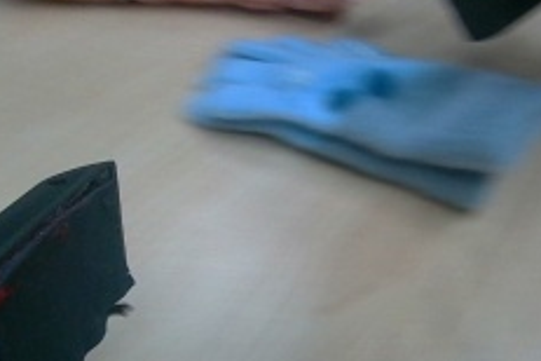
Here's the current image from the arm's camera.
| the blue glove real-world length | 13.2 cm |
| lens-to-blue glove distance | 19.2 cm |
